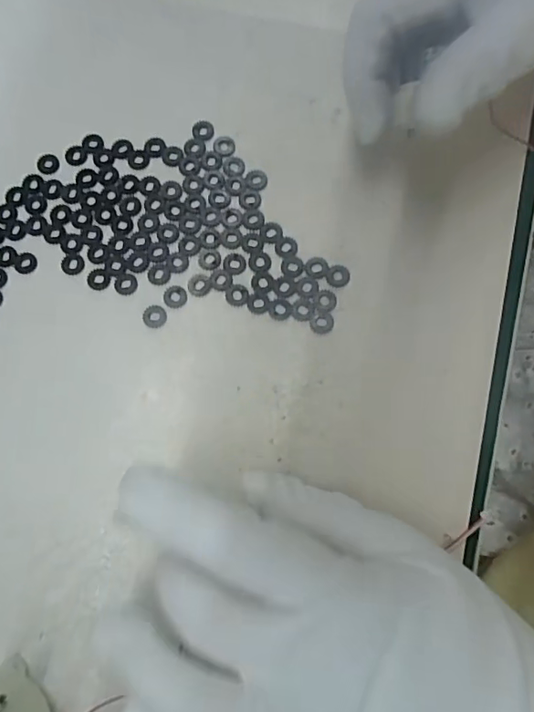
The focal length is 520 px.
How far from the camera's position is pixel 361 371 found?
0.759 ft

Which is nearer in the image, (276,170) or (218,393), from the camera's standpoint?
(218,393)

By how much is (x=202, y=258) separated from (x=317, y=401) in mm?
85

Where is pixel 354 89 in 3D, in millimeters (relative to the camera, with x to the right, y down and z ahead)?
(35, -109, 213)

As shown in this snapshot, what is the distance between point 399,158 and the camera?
9.96 inches

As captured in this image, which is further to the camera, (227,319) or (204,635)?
(227,319)

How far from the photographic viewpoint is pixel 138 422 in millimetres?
227

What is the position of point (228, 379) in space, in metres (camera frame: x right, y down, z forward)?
(-0.018, 0.010, 0.232)

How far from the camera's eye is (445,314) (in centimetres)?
23.6

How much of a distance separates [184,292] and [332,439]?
0.306 ft

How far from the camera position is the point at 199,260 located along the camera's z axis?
0.24 meters

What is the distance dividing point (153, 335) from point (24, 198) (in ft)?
0.31

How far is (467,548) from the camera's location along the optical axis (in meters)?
0.22

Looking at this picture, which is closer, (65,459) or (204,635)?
(204,635)

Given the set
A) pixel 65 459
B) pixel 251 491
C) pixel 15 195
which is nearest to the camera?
pixel 251 491

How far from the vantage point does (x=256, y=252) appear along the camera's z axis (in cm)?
24.4

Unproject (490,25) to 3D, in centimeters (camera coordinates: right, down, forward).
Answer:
(8.1, -12.0, 19.4)

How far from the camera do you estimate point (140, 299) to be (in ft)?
0.78

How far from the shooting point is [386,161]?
25.3cm

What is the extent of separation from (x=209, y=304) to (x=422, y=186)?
11.6 centimetres

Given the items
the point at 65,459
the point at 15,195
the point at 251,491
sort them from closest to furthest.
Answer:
the point at 251,491 → the point at 65,459 → the point at 15,195

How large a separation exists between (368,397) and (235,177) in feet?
0.40

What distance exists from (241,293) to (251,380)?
0.04 metres
